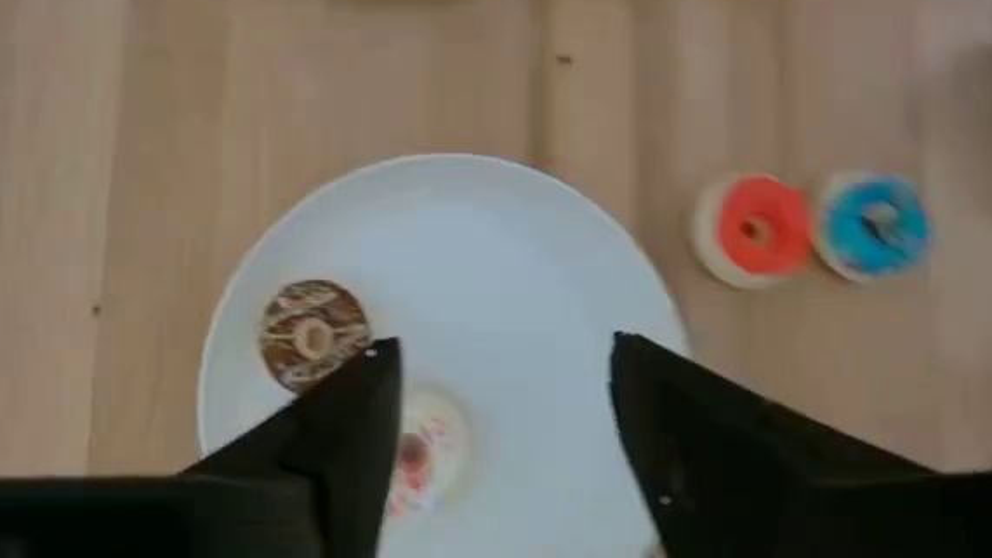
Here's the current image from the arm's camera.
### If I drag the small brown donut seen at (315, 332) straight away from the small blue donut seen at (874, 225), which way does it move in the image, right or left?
left

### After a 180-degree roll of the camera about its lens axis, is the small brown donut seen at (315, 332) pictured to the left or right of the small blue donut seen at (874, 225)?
right

